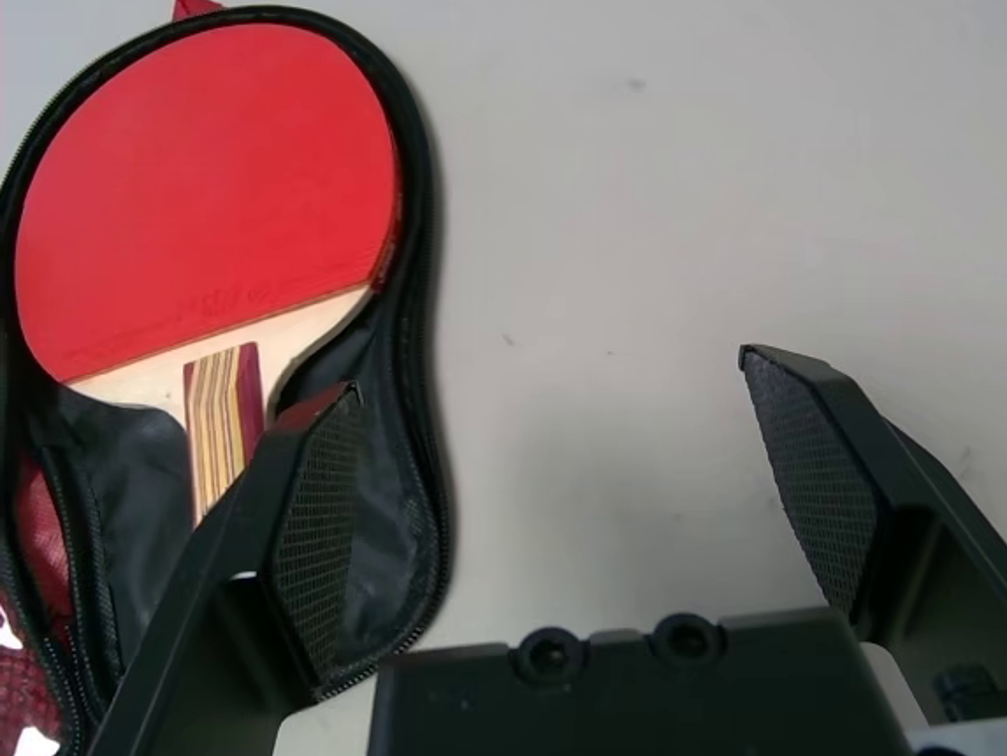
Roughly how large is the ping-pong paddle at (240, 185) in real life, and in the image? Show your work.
Actual size ~ 15.3 cm
Edges: (46, 368), (360, 73)
Size in pixels = sqrt((360 - 46)**2 + (368 - 73)**2) = 431 px
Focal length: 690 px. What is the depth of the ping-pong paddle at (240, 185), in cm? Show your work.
Distance = focal length * actual size / size in pixels = 690 * 15.3 / 431 = 24.5 cm
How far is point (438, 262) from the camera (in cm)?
24.9
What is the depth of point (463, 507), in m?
0.223
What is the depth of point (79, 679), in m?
0.207
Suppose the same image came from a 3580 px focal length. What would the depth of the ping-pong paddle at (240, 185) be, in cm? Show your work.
Distance = focal length * actual size / size in pixels = 3580 * 15.3 / 431 = 127.1 cm
